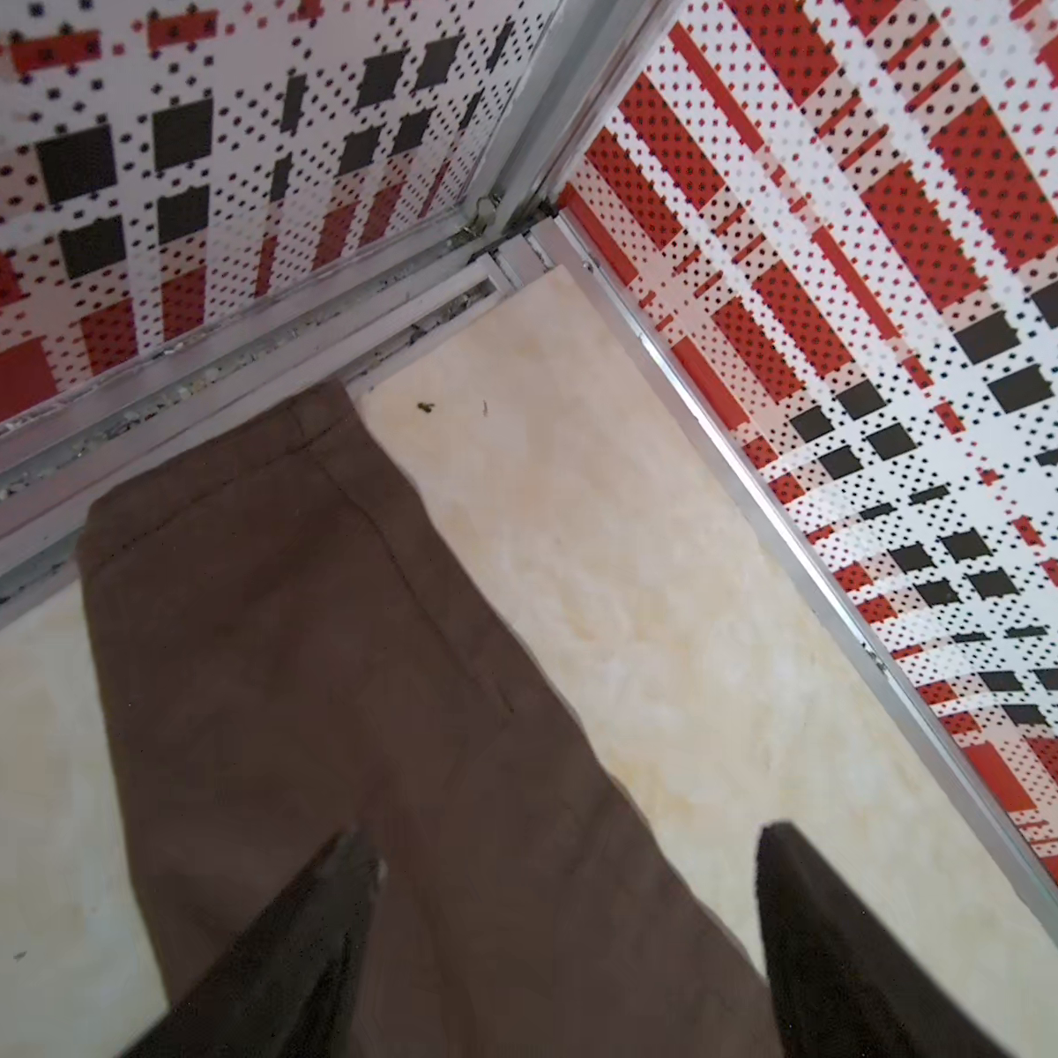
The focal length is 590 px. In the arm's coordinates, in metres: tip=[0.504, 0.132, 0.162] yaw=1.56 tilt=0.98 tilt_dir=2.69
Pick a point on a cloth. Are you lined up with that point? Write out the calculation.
Cloth: at (320, 689)
Where the gripper would land, going straight down: (343, 816)
Error right in the image ≈ -0.013 m
Error up in the image ≈ 0.040 m
Image right, in the arm's axes = (cos(yaw), sin(yaw)) = (cos(1.56), sin(1.56)) = (0.011, 1.000)
Image up, in the arm's axes = (-sin(yaw), cos(yaw)) = (-1.000, 0.011)
Move = error right * image right + error up * image up = -0.013 * (0.011, 1.000) + 0.040 * (-1.000, 0.011) = (-0.040, -0.013) m
Target = tip + move = (0.504, 0.132) + (-0.040, -0.013) = (0.464, 0.119) m
Distance to move = sqrt((-0.040)^2 + (-0.013)^2) = 0.042 m
Lined up (within 0.02 m)? 0.042 >= 0.02, so no
